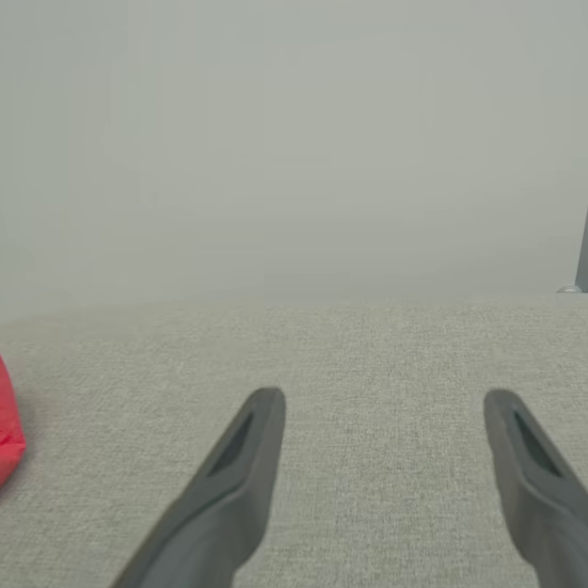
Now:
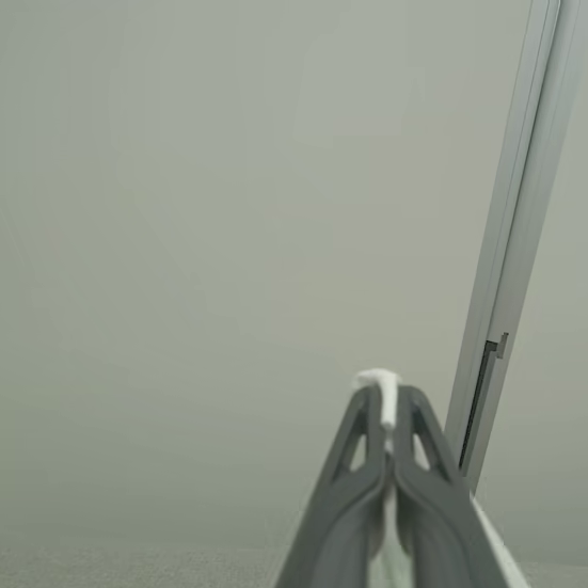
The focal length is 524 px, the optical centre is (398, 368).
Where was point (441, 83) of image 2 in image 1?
out of view
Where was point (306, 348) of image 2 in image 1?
[440, 117]
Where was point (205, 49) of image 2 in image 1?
out of view
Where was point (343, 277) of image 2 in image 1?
[471, 28]
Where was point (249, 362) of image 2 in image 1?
[385, 141]
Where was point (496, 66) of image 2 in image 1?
out of view
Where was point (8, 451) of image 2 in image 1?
[187, 261]
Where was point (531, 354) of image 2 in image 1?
out of view
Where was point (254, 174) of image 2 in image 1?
out of view
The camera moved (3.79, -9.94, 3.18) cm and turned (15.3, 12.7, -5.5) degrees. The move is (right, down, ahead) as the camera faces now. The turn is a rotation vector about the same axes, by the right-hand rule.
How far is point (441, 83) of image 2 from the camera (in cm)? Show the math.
Match in image 1: out of view, so can't triangulate
Estimated depth ≈ 56.7 cm
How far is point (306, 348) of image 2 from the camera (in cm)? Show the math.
Match in image 1: (440, 117)
Lens distortion: small
Corrected for the turn = (440, 117) rotated by (-15.3, -12.7, 5.5) degrees = (340, 272)
Shift in y = 272 - 348 = -76 px
Pixels from centre = 272 - 368 = -96 px
Depth = (focal length · move down - pixels from centre · move ahead) / shift = (524 · (-9.94) - (-96) · 3.18) / (-76) = (-5208.56 - (-305.28)) / (-76) = -4903.28 / (-76) = 64.5 cm
